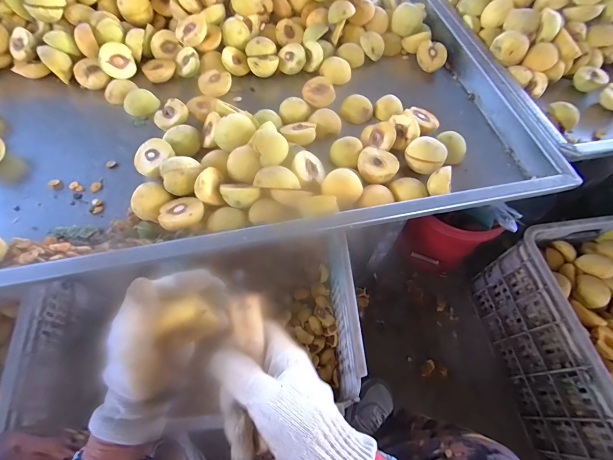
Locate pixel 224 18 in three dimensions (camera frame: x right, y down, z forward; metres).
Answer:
(-0.173, -0.447, 0.664)

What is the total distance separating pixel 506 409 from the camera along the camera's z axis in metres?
0.746

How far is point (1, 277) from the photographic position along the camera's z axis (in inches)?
15.16

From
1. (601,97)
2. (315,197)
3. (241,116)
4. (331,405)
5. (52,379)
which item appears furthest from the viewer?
(601,97)

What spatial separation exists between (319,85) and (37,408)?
28.92 inches

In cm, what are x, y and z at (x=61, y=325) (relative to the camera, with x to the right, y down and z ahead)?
(-48.6, 18.9, 62.2)

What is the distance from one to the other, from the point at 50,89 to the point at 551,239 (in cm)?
110.6

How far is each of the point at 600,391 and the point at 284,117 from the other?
71.8 centimetres

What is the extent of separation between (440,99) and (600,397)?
2.099 feet

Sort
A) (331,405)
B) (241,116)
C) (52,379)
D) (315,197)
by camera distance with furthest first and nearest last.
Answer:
(52,379) → (241,116) → (315,197) → (331,405)

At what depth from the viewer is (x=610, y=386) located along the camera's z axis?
506 millimetres

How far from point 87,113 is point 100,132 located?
7.3 centimetres

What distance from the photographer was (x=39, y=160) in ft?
1.771

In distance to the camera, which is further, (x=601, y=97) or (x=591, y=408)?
(x=601, y=97)

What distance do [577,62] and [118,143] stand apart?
0.924 m

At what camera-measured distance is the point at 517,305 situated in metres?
0.693

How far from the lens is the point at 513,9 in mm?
635

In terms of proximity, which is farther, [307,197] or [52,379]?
[52,379]

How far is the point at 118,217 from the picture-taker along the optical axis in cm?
48.8

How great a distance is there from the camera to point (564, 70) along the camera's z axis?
0.622 m

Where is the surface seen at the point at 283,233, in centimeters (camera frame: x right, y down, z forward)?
(-3.1, 0.5, 42.4)

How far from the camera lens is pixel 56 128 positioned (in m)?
0.569

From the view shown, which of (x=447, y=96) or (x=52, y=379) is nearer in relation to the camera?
(x=52, y=379)
